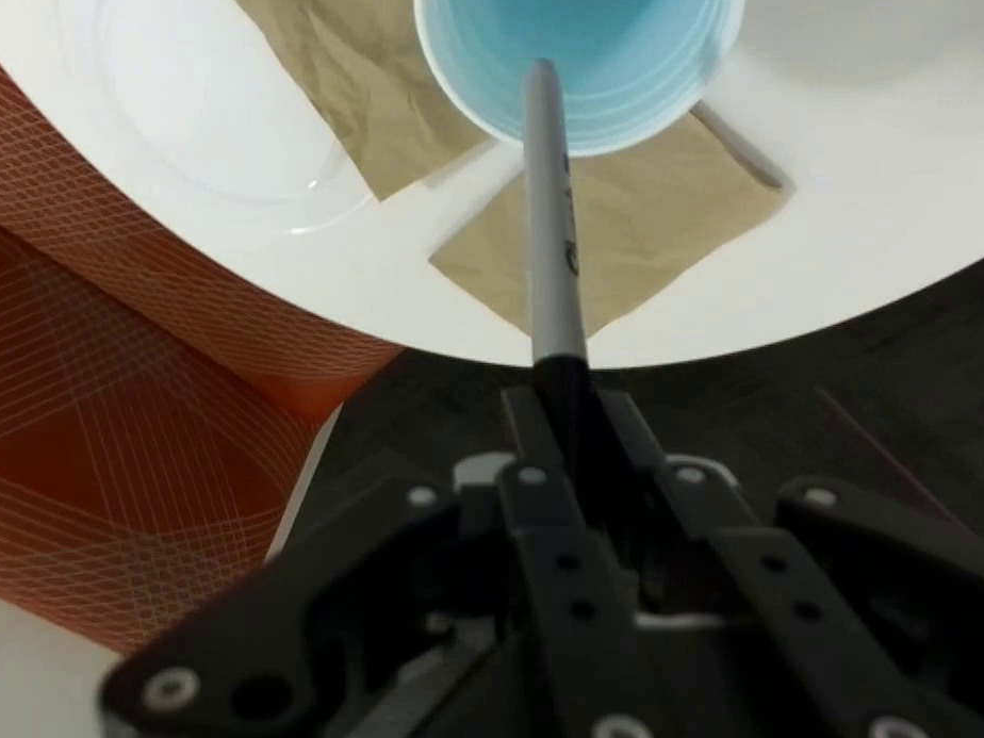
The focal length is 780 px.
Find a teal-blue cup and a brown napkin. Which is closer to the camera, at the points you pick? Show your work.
Teal-blue cup: at (630, 29), depth ~ 27.9 cm
Brown napkin: at (673, 194), depth ~ 38.7 cm
Compare the depths: 27.9 < 38.7
Closer: teal-blue cup
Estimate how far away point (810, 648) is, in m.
0.08
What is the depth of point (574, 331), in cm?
17.0
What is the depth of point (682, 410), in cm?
160.4
